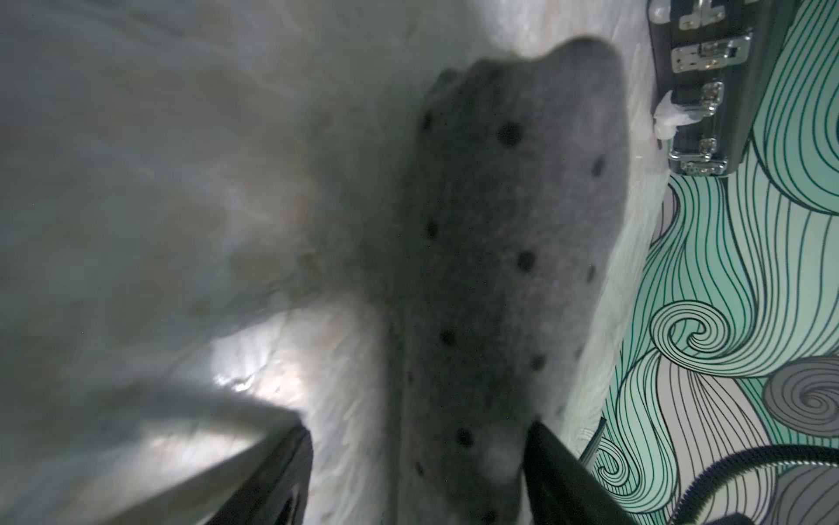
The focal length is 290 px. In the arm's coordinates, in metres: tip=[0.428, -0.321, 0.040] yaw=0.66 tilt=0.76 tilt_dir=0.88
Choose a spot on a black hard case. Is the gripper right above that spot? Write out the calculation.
Black hard case: at (706, 76)
Spot straight below the gripper: (415, 430)
Error right in the picture ≈ 0.299 m
Error up in the picture ≈ 0.135 m
Picture right, in the arm's axes = (cos(yaw), sin(yaw)) = (cos(0.66), sin(0.66)) = (0.790, 0.613)
Picture up, in the arm's axes = (-sin(yaw), cos(yaw)) = (-0.613, 0.790)
Move = error right × picture right + error up × picture up = 0.299 × (0.790, 0.613) + 0.135 × (-0.613, 0.790) = (0.153, 0.290) m
Goal = tip + move = (0.428, -0.321) + (0.153, 0.290) = (0.581, -0.031) m
Length of the move = √(0.153² + 0.290²) = 0.328 m
Lined up (within 0.02 m)? 0.328 ≥ 0.02, so no
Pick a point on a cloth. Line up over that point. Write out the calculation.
Cloth: at (498, 272)
Spot straight below the gripper: (415, 430)
Error right in the picture ≈ 0.011 m
Error up in the picture ≈ 0.053 m
Picture right, in the arm's axes = (cos(yaw), sin(yaw)) = (cos(0.66), sin(0.66)) = (0.790, 0.613)
Picture up, in the arm's axes = (-sin(yaw), cos(yaw)) = (-0.613, 0.790)
Move = error right × picture right + error up × picture up = 0.011 × (0.790, 0.613) + 0.053 × (-0.613, 0.790) = (-0.024, 0.049) m
Goal = tip + move = (0.428, -0.321) + (-0.024, 0.049) = (0.404, -0.272) m
Length of the move = √((-0.024)² + 0.049²) = 0.055 m
Lined up already (within 0.02 m)? 0.055 ≥ 0.02, so no
